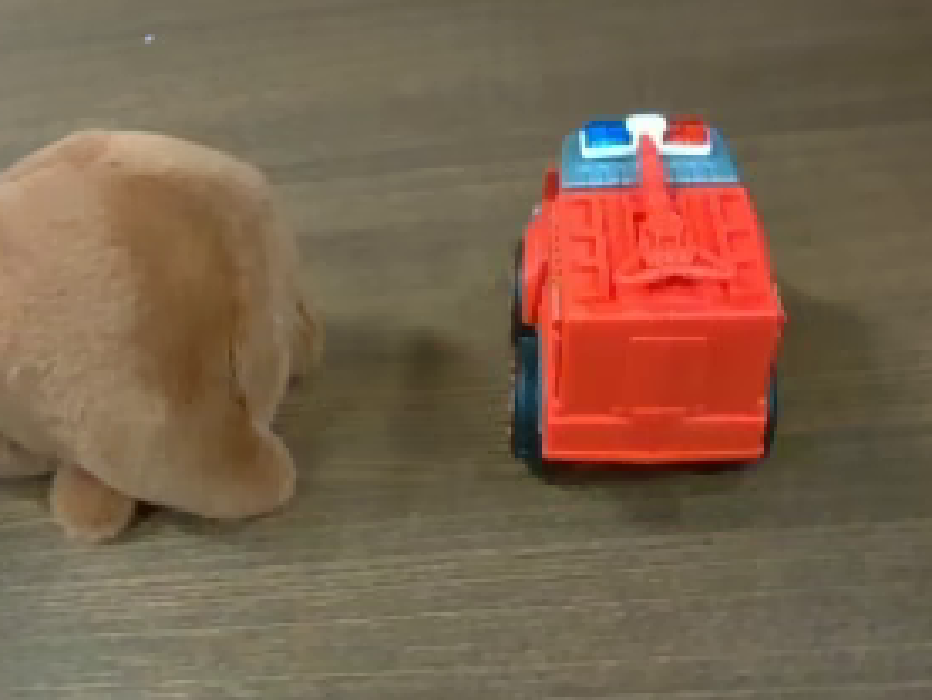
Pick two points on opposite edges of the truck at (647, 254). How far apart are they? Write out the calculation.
Real size ≈ 8.6 cm
Edge pixels: (647, 116), (647, 466)
Apparent size = 466 - 116 = 350 px
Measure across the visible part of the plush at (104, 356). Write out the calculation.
Real size ≈ 10.8 cm
Edge pixels: (72, 536), (146, 132)
Apparent size = √((146 - 72)² + (536 - 132)²) = 411 px
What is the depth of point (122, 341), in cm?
25.4
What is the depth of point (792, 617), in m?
0.252
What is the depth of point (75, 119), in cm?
44.7
